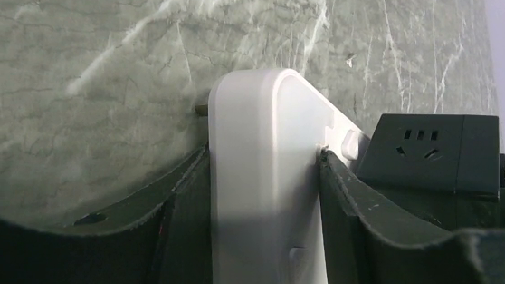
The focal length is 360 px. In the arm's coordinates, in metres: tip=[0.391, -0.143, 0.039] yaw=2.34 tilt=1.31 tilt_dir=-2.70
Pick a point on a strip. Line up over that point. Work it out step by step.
Strip: pixel (262, 184)
Going straight down, the gripper lands at: (269, 156)
Error right in the image ≈ -0.020 m
Error up in the image ≈ -0.014 m
Image right, in the arm's axes = (cos(yaw), sin(yaw)) = (cos(2.34), sin(2.34)) = (-0.696, 0.718)
Image up, in the arm's axes = (-sin(yaw), cos(yaw)) = (-0.718, -0.696)
Move = error right * image right + error up * image up = -0.020 * (-0.696, 0.718) + (-0.014) * (-0.718, -0.696) = (0.024, -0.005) m
New position = tip + move = (0.391, -0.143) + (0.024, -0.005) = (0.415, -0.148) m
Length of the move = sqrt(0.024^2 + (-0.005)^2) = 0.025 m
Lined up before moving (within 0.02 m)? 0.025 >= 0.02, so no
